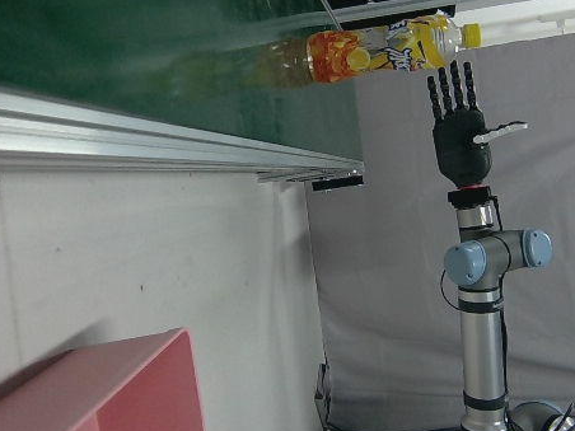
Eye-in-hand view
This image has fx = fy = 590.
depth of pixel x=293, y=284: 1.40 metres
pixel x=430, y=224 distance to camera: 1.56 metres
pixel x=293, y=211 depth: 1.47 metres
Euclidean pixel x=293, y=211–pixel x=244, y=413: 0.60 metres
